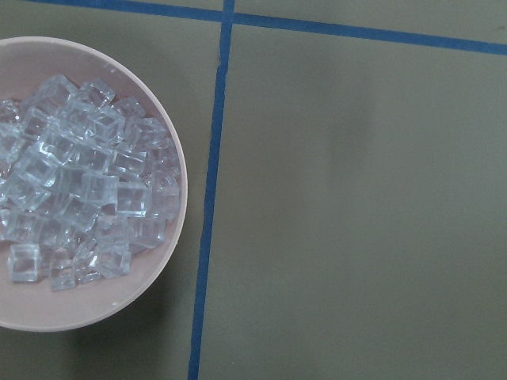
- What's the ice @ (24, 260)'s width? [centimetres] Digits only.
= 2.6
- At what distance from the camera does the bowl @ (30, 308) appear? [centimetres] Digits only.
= 28.0
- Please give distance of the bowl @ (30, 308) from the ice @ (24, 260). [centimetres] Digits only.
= 4.3
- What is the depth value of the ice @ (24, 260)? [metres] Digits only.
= 0.301
